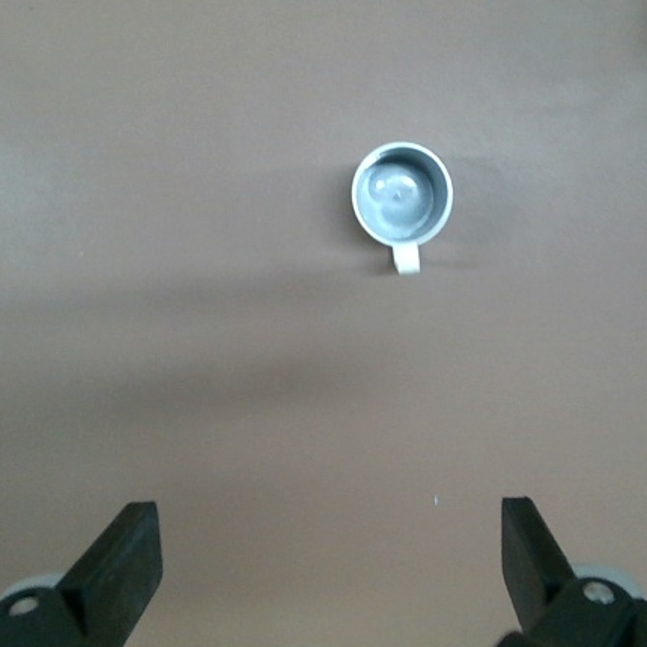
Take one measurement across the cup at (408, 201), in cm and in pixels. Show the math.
Actual span ≈ 8.8 cm
Endpoints: (369, 232), (446, 172)
Apparent span = √((446 − 369)² + (232 − 172)²) = 98 px
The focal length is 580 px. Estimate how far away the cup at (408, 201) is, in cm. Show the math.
Distance = focal length × actual span ÷ apparent span = 580 × 8.8 ÷ 98 = 52.1 cm
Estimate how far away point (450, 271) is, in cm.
58.2
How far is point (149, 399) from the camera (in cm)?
60.2
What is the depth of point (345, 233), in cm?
57.6
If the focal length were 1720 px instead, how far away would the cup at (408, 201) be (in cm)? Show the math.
Distance = focal length × actual span ÷ apparent span = 1720 × 8.8 ÷ 98 = 154.4 cm
